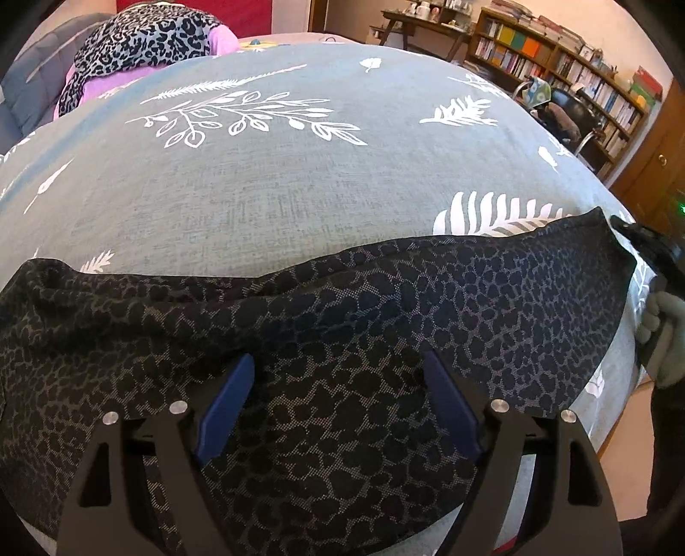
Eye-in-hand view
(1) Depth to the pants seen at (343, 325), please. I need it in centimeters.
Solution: Depth: 12.2 cm.
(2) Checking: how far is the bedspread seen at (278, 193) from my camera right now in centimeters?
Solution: Estimated at 19.7 cm.
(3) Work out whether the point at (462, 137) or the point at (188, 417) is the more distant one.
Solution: The point at (462, 137) is further.
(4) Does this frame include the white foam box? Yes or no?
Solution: No
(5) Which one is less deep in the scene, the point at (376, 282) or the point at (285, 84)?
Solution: Closer: the point at (376, 282)
